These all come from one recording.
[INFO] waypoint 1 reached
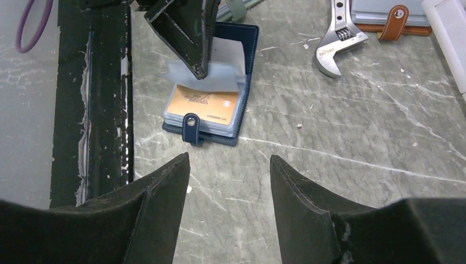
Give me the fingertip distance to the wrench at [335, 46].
234 millimetres

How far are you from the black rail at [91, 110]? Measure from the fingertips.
296 millimetres

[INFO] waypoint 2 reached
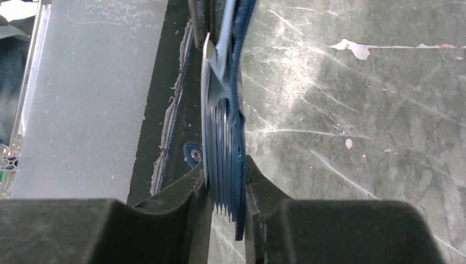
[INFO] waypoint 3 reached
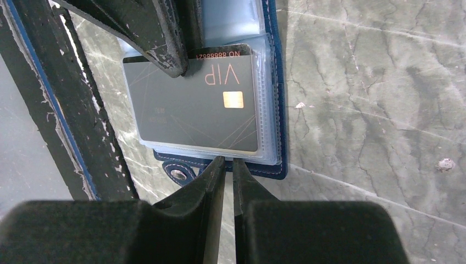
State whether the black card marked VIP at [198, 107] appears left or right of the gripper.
left

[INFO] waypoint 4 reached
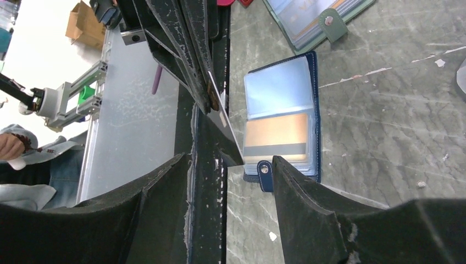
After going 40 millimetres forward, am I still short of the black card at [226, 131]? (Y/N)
N

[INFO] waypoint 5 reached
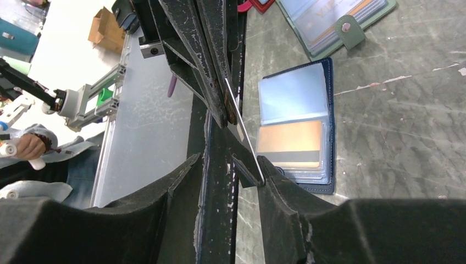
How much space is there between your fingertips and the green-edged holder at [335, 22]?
210 millimetres

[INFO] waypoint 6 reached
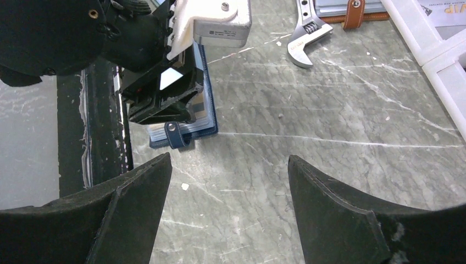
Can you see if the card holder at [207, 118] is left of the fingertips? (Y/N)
Y

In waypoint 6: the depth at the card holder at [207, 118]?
329 millimetres

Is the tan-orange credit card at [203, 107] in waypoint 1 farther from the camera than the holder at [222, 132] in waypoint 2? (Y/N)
Y

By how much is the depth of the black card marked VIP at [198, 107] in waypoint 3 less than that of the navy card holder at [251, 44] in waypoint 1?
182 millimetres

